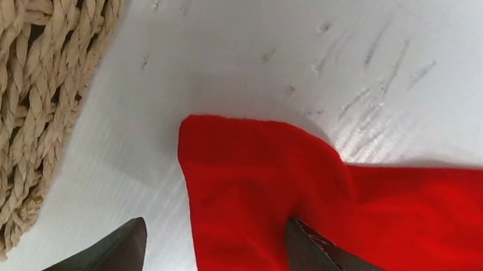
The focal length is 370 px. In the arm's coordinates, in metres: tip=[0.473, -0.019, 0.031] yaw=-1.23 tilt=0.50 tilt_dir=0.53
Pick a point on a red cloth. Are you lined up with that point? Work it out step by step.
Red cloth: at (436, 226)
Where the gripper would land: (218, 209)
Error right in the picture ≈ 0.093 m
Error up in the picture ≈ -0.003 m
Picture right, in the arm's axes = (cos(yaw), sin(yaw)) = (cos(-1.23), sin(-1.23)) = (0.334, -0.942)
Picture up, in the arm's axes = (-sin(yaw), cos(yaw)) = (0.942, 0.334)
Move = error right × picture right + error up × picture up = 0.093 × (0.334, -0.942) + (-0.003) × (0.942, 0.334) = (0.028, -0.089) m
Goal = tip + move = (0.473, -0.019) + (0.028, -0.089) = (0.501, -0.108) m
Length of the move = √(0.028² + (-0.089)²) = 0.093 m
Lined up (within 0.02 m)? 0.093 ≥ 0.02, so no
